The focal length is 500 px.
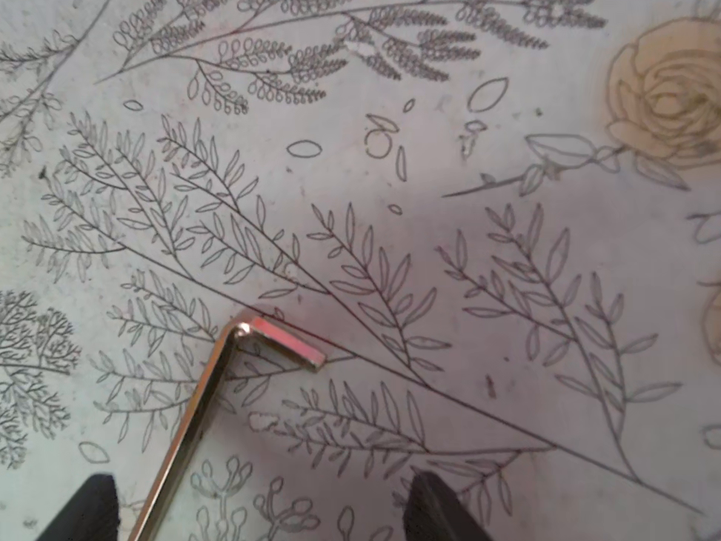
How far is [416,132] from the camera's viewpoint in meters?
0.109

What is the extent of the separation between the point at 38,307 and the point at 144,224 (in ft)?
0.128

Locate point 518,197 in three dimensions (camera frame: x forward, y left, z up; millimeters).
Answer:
(107, -30, 14)

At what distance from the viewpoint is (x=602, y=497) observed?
0.108 metres

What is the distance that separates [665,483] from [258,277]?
0.085m

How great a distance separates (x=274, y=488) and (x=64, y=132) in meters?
0.100

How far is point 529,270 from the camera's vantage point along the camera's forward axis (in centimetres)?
10.8

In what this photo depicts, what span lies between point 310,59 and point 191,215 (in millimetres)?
45

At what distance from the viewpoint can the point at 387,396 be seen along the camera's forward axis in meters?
0.112

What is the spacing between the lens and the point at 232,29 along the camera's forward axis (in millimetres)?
113

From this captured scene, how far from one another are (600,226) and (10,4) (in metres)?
0.158

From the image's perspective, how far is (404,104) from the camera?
0.109 meters

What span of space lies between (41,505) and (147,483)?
0.033 metres

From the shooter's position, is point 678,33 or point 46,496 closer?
point 678,33

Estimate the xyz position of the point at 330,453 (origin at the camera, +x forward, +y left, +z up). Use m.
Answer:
(0.114, 0.008, -0.037)

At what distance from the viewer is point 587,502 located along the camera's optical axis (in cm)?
10.8

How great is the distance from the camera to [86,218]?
0.392 feet

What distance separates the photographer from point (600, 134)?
4.14 inches

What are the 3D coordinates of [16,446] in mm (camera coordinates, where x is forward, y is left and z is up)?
(125, 94, -45)
